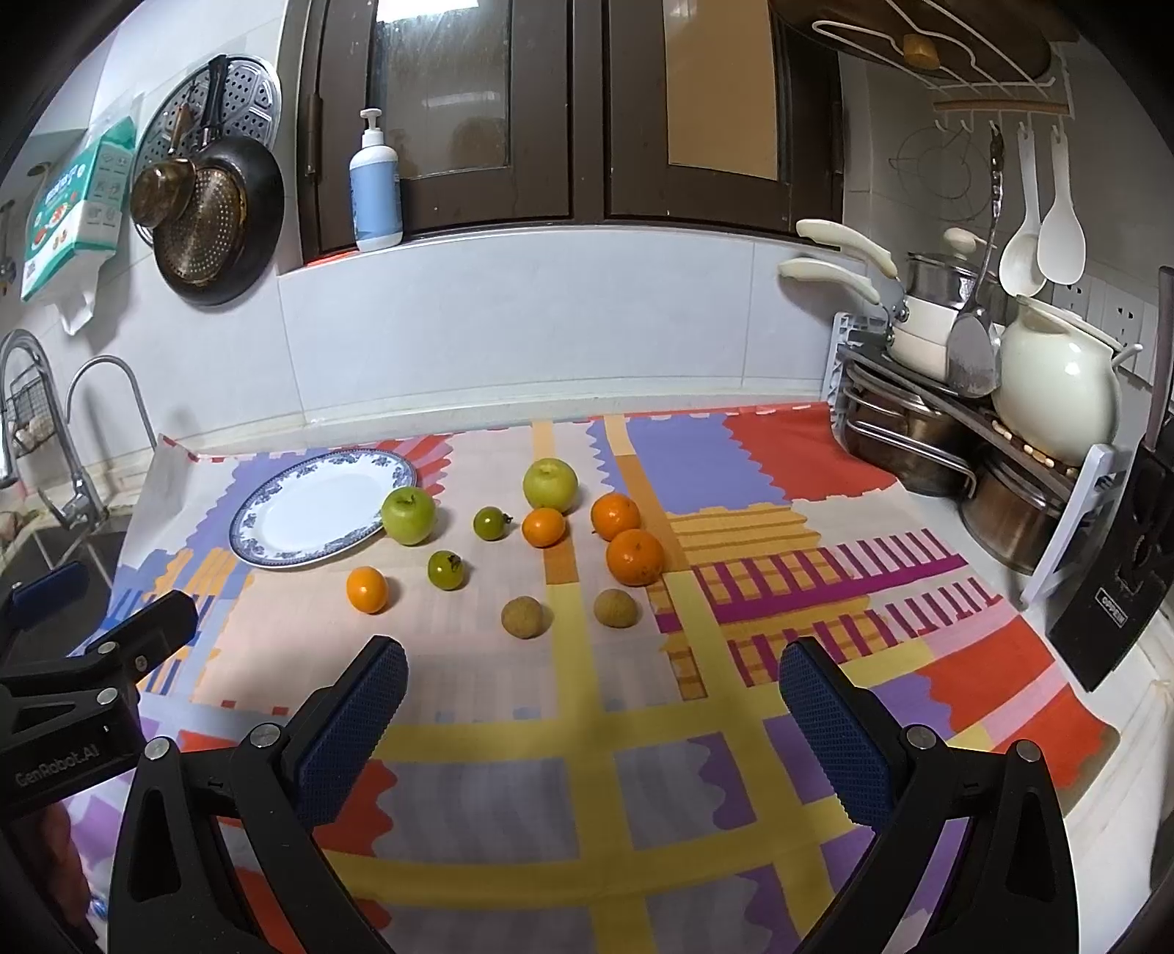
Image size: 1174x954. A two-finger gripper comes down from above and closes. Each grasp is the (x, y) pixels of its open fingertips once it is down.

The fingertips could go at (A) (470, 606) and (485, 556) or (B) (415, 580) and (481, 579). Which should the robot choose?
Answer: B

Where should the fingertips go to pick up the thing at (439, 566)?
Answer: [[409, 575], [490, 578]]

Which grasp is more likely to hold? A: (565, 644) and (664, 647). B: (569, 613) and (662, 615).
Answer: B

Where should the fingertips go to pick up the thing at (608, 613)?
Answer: [[576, 588], [658, 641]]

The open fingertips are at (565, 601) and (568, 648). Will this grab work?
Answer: No

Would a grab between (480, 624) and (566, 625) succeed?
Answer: Yes

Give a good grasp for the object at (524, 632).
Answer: [[484, 619], [561, 629]]

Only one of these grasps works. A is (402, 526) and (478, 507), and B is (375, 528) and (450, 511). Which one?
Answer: B

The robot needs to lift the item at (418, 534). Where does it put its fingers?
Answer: [[373, 543], [449, 512]]

